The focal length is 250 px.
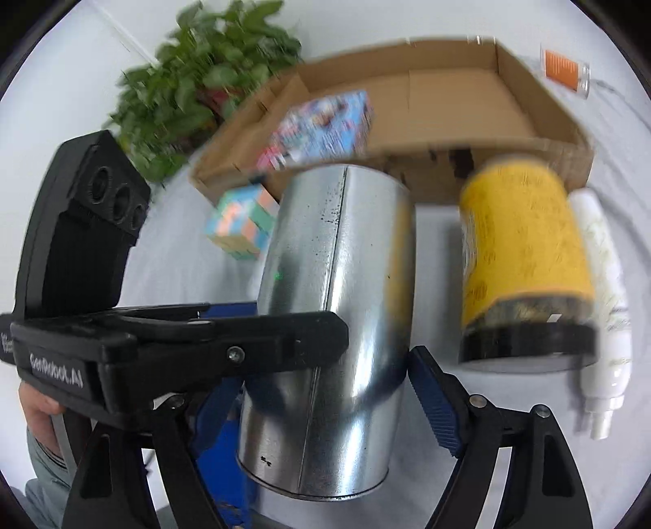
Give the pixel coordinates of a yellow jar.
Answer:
(525,260)

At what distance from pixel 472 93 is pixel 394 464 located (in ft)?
1.43

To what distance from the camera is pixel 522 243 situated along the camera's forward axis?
0.301 feet

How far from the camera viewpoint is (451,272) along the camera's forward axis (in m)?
0.18

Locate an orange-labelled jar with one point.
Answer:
(565, 68)

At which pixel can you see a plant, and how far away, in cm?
(195, 81), 34.2 cm

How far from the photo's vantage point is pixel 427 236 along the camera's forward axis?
0.20m

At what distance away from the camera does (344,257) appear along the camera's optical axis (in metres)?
0.10

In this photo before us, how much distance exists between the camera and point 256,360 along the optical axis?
6.9cm

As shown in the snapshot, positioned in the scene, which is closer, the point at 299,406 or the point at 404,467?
the point at 299,406

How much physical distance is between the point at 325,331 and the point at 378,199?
0.219 feet

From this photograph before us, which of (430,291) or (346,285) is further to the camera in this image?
(430,291)

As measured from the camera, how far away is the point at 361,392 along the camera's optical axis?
0.297 feet

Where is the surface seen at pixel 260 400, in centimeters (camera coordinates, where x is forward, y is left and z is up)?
(9.4, 2.7, -5.4)

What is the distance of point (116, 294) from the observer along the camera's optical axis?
0.07 m

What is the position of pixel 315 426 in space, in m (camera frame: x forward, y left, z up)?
(0.085, 0.003, -0.059)

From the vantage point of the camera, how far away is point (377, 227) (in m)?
0.11

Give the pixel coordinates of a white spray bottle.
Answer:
(606, 309)

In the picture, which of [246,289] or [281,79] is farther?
[281,79]

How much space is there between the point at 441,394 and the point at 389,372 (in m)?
0.03

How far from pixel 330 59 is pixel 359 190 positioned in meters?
0.40
